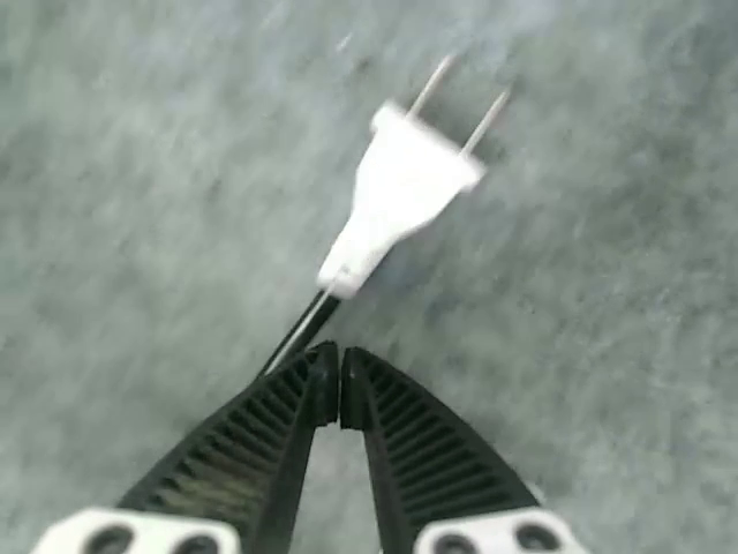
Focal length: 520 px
- the white two-prong plug at (406, 186) further than 7.3 cm from cam
Reply YES or NO.
- YES
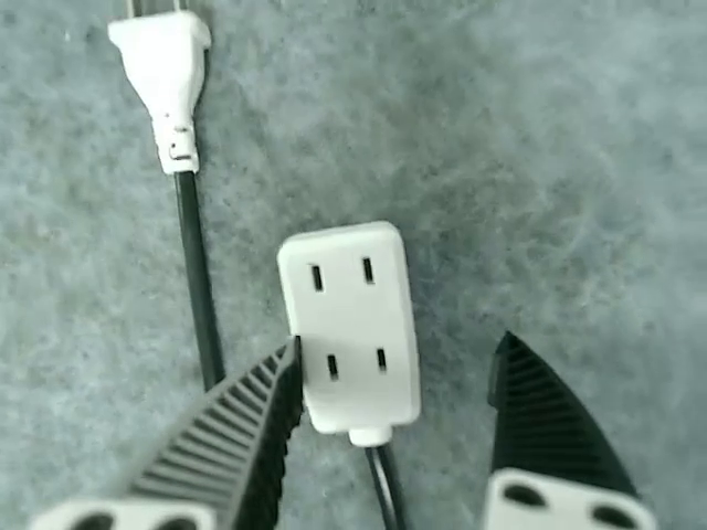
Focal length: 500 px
- the white outlet block at (348, 327) further than 20 cm from cam
Reply YES or NO.
- NO
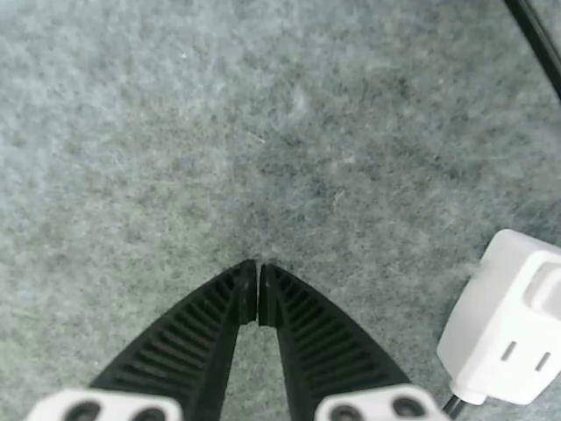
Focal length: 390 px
- the spot at (432, 210) further than 6 cm from cam
Reply YES or NO.
- YES
